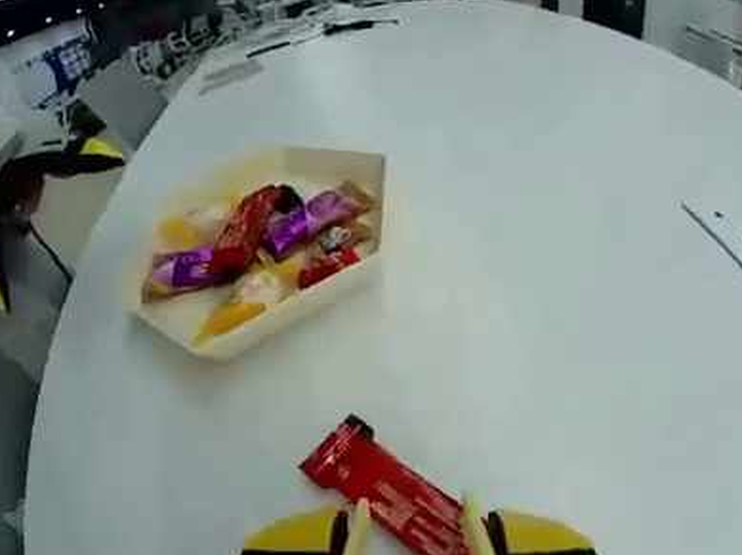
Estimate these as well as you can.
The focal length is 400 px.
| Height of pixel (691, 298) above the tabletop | 0.0 cm. |
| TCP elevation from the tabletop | 4.3 cm. |
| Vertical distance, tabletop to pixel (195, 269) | 2.2 cm. |
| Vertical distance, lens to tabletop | 18.0 cm. |
